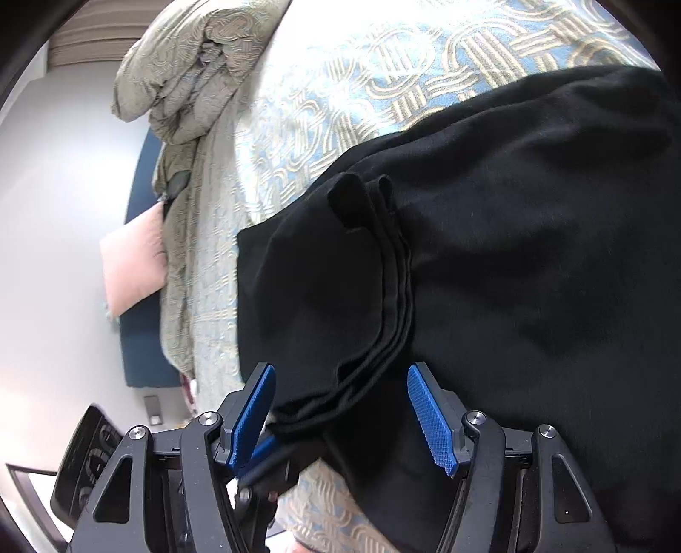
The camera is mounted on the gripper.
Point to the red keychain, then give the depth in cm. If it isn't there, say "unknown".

unknown

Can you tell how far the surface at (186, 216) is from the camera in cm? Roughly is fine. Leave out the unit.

74

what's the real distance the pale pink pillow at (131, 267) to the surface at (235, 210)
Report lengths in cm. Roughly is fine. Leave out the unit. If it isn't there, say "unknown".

79

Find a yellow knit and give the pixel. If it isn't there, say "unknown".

unknown

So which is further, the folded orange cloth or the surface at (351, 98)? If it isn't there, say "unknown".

unknown

